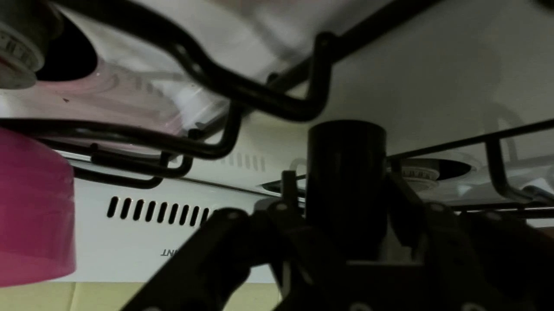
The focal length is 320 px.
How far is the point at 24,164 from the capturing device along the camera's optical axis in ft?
0.353

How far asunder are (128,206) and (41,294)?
12.0 cm

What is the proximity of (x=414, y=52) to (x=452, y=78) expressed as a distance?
0.022 m

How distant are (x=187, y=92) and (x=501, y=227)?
0.162 meters

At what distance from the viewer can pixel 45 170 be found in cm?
11.5

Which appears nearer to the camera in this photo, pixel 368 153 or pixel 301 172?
pixel 368 153

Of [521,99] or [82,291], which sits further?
[82,291]

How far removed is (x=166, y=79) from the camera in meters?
0.174

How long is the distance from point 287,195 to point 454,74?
0.077 m

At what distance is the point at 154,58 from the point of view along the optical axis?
15.3 cm

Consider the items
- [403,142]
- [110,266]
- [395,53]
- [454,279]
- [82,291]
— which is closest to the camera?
[454,279]

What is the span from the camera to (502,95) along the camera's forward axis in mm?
117

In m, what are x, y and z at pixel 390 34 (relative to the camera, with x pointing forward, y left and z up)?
(0.090, -0.031, 0.035)

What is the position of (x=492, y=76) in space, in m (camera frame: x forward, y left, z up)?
(0.106, -0.071, 0.027)

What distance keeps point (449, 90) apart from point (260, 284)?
1.230ft

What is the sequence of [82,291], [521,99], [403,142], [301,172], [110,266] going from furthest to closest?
1. [82,291]
2. [110,266]
3. [301,172]
4. [403,142]
5. [521,99]

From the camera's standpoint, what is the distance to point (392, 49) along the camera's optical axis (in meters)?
0.096

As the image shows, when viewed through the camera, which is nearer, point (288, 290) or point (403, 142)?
point (288, 290)

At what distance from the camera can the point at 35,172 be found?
0.110 meters

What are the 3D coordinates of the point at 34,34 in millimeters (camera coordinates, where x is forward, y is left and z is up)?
(145, 111, 56)

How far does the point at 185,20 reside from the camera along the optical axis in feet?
0.388

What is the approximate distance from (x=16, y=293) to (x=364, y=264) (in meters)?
0.339

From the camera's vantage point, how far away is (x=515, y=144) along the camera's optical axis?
0.540 ft
